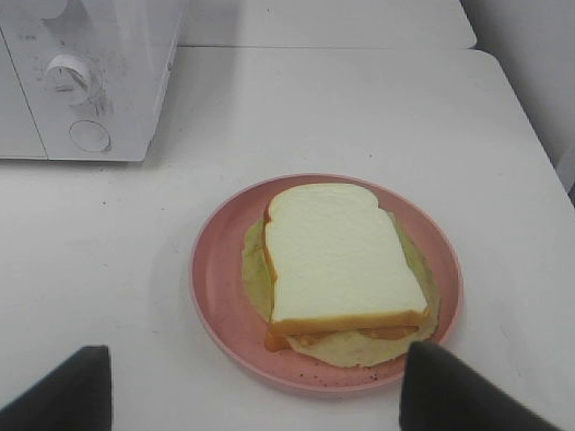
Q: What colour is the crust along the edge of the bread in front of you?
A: golden brown
Q: If I wanted my jaws lined up with the sandwich at [340, 257], how far would I slide sideways?
A: Approximately 2.7 in right.
Q: Is the round pink plate at [219, 284] less than 7 in away from the gripper tips or not?
A: Nope.
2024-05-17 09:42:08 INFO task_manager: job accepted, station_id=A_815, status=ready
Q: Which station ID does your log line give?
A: The station ID in the log line is A_815.
Q: Robot self-check: advance 20 in in gripper direction; still short of the sandwich at [340, 257]?
A: Nope.
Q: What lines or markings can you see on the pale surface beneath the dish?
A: thin, dark straight lines
Q: How far off are the gripper fingertips from the spot at [38, 78]?
A: Looks like 16.6 in.
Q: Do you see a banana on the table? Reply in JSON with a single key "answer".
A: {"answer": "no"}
